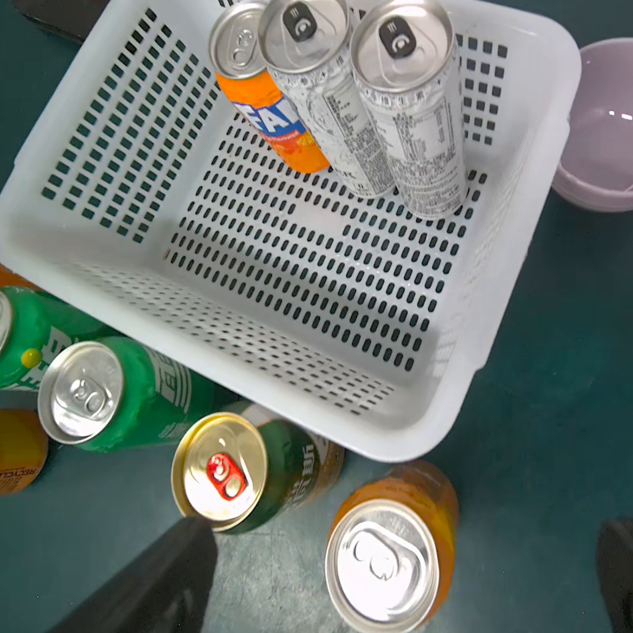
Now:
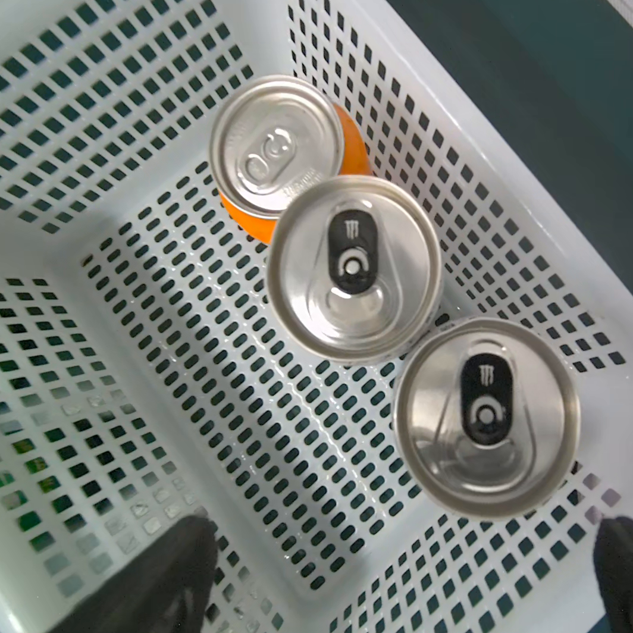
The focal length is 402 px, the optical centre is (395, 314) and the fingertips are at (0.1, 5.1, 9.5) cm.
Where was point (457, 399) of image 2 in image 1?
[382, 46]
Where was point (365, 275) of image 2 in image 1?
[310, 27]
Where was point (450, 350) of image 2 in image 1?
[370, 31]
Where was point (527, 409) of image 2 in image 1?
[421, 30]
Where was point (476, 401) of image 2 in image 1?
[393, 41]
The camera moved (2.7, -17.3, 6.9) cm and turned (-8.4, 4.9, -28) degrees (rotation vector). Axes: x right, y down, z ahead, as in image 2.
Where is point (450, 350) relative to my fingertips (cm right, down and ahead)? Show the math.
Same point in image 1: (370, 31)
Lens distortion: small, but non-square pixels can throw off triangulation
Estimated depth ≈ 12.2 cm
Right of the camera = (x − centre x) × depth ÷ focal length = (450 − 395) × 12.2 ÷ 402 = 1.7 cm
Down from the camera = (y − centre y) × depth ÷ focal length = (350 − 314) × 12.2 ÷ 402 = 1.1 cm
From the fingertips = (right, down, depth) − fingertips = (1.7, 1.1, 12.2) − (0.1, 5.1, 9.5) = (1.6, -4.0, 2.7) cm
If I closed now, would that point be between the fingertips? no
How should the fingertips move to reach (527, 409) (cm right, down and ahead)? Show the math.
Same point in image 1: (421, 30)
Lens distortion: small
With the camera's turn undone = (421, 30) rotated by (8.4, -4.9, 28) degrees = (547, -17)
Shift in y = -17 − 409 = -426 px
Pixels from centre = -17 − 314 = -331 px
Depth = (focal length × move down − pixels from centre × move ahead) ÷ shift = (402 × (-17.3) − (-331) × 6.9) ÷ (-426) = (-6954.6 − (-2283.9)) ÷ (-426) = -4670.7 ÷ (-426) = 11.0 cm
Right of the camera ≈ 3.6 cm
Down from the camera ≈ 2.4 cm
From the fingertips = (right, down, depth) − fingertips = (3.6, 2.4, 11.0) − (0.1, 5.1, 9.5) = (3.5, -2.7, 1.5) cm
If I closed now, would that point be between the fingertips? no
